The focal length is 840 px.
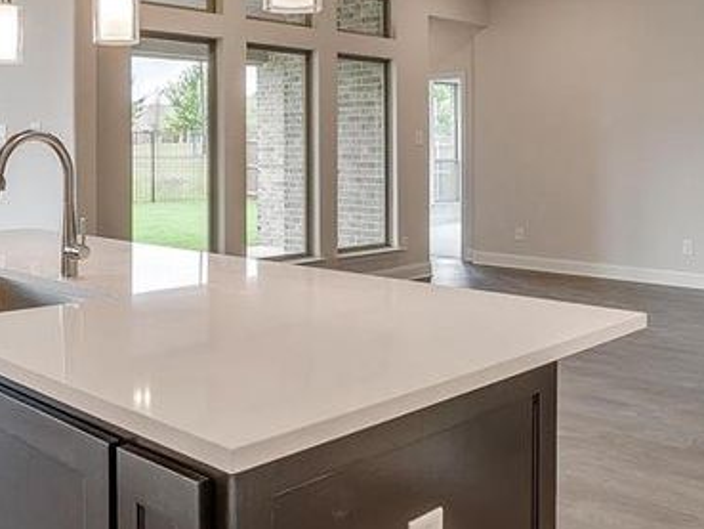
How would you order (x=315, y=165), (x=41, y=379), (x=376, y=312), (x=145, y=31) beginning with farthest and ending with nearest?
(x=315, y=165) > (x=145, y=31) > (x=376, y=312) > (x=41, y=379)

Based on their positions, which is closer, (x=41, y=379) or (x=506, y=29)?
(x=41, y=379)

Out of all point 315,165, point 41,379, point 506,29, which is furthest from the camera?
point 506,29

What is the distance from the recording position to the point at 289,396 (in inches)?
46.3

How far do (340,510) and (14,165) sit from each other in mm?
4455

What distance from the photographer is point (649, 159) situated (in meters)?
8.09

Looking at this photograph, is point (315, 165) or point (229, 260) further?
point (315, 165)

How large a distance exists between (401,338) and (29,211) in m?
3.88

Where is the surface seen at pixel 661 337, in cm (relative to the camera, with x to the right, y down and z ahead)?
(191, 43, 599)

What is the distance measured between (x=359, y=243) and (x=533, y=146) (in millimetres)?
2337

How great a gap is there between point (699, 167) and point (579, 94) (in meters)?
1.22

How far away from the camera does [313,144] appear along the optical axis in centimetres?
672

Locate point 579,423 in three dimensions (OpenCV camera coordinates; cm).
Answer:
(96, 68, 413)

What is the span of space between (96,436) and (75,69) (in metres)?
3.79

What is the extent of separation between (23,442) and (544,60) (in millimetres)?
7940

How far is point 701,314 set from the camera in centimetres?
681

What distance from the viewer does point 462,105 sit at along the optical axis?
29.9 ft

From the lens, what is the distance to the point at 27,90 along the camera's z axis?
4.82m

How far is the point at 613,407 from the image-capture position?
14.4ft

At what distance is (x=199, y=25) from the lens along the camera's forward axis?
5695 millimetres

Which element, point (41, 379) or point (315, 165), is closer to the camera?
point (41, 379)

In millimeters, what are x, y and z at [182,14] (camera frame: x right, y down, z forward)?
(-1169, -1729, 5576)

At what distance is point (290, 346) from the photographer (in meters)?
1.46
